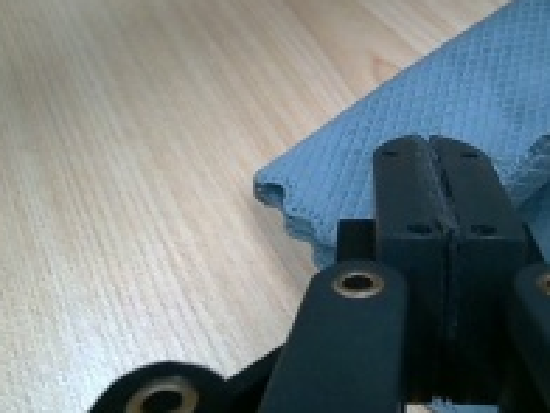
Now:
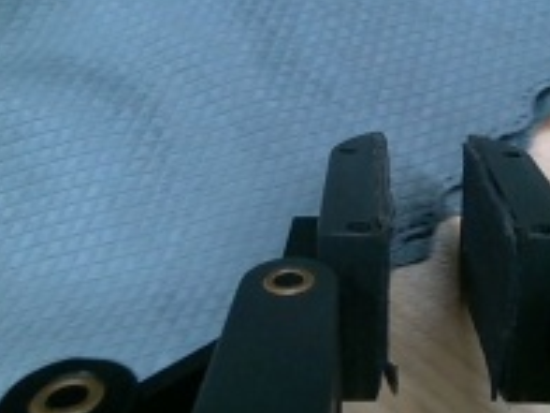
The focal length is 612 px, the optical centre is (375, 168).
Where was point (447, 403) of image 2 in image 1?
out of view
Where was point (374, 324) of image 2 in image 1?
on the gripper
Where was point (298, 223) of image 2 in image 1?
on the gripper
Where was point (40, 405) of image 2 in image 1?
on the gripper
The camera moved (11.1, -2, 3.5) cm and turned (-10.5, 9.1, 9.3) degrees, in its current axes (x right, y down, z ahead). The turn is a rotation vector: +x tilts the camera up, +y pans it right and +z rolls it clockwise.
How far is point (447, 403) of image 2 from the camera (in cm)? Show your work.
Match in image 1: out of view, so can't triangulate
Depth by eye ≈ 9.9 cm
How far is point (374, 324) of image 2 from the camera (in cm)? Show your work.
Match in image 1: it moves with the camera, so can't triangulate
Depth by eye ≈ 7.3 cm
